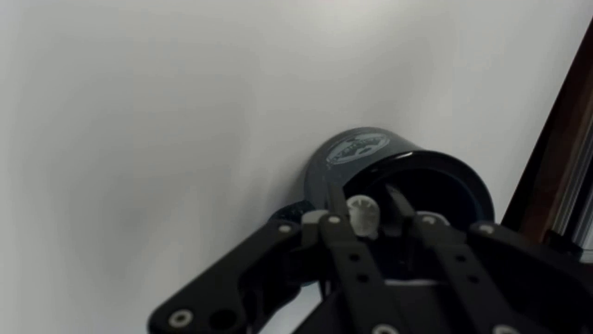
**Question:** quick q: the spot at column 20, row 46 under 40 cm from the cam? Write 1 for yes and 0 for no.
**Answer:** 1

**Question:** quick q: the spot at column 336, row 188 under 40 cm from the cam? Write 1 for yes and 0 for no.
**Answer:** 1

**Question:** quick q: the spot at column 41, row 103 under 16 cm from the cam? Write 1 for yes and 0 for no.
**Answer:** 0

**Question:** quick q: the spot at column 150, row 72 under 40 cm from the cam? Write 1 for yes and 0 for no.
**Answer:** 1

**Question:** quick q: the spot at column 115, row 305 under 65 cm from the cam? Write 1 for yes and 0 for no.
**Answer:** 1

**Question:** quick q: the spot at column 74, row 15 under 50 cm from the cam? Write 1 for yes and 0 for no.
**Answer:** 1

